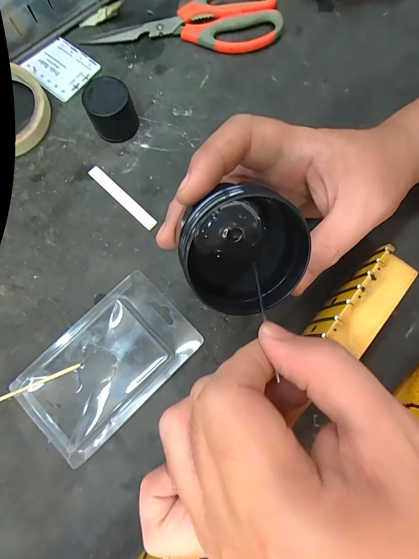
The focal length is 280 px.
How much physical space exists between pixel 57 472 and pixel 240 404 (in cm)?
20.0

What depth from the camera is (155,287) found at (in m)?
0.240

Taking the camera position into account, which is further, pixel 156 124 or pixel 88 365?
pixel 156 124

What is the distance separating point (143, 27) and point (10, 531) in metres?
0.461

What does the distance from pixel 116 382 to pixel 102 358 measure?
22mm

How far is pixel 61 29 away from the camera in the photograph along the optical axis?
29.2 centimetres

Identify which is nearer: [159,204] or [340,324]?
[340,324]

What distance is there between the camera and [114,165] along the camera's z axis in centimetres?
26.4

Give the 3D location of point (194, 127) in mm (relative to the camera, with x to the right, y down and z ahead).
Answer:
(-14, -147, 271)

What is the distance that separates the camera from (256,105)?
28.2cm

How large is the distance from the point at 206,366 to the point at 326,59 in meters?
0.322

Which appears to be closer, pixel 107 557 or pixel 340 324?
pixel 340 324

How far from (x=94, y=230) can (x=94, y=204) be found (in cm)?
2.5

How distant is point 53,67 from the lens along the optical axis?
28.6 centimetres

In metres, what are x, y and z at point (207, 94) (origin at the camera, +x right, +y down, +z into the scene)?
(-0.002, -0.184, 0.280)

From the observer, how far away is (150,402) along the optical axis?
8.79 inches

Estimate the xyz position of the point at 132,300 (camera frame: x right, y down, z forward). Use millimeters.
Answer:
(-65, 18, 237)

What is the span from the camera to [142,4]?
304 mm

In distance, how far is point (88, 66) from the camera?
11.23 inches

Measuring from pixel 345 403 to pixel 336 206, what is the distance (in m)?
0.114

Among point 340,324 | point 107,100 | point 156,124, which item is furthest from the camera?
point 156,124

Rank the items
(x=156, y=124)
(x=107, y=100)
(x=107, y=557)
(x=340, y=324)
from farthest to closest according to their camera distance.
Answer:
(x=156, y=124), (x=107, y=100), (x=107, y=557), (x=340, y=324)

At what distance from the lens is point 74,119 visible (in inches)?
10.79
